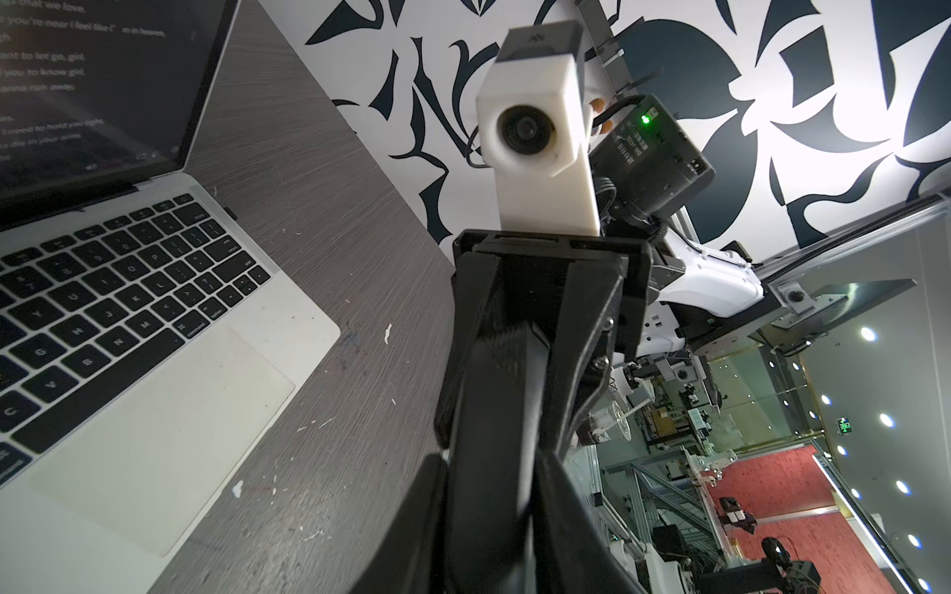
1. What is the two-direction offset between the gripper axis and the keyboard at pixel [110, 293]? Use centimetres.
27.6 cm to the left and 2.8 cm down
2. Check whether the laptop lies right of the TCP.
No
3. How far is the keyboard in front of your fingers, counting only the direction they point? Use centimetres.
15.4 cm
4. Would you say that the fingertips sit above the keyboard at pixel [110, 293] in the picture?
No
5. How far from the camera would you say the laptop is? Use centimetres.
25.9 cm
